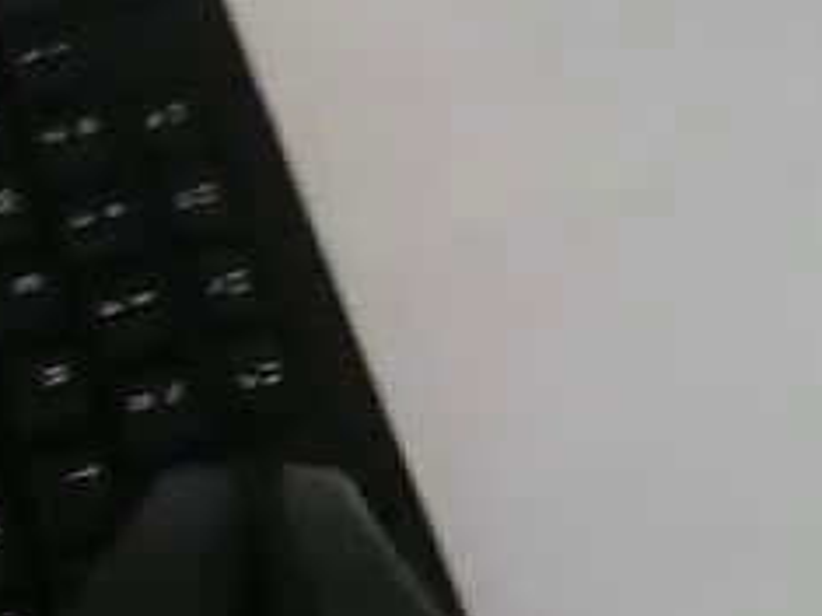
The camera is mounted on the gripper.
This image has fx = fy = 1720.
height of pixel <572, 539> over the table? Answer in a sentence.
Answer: Its height is 0.0 cm.
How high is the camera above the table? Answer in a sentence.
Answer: The camera is at 29.9 cm.
